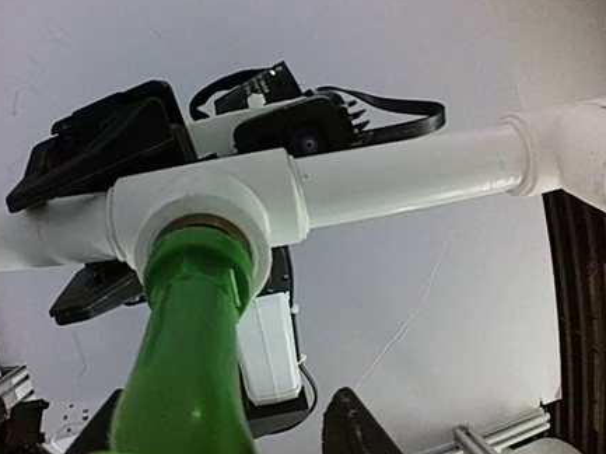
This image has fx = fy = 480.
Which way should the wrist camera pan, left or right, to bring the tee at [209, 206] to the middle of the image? Left
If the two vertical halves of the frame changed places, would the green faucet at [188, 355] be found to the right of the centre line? Yes
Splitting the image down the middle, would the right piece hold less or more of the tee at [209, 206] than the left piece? Less
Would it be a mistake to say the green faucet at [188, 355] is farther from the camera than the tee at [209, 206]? Yes
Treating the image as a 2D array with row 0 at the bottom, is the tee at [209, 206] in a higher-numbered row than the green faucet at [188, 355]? Yes
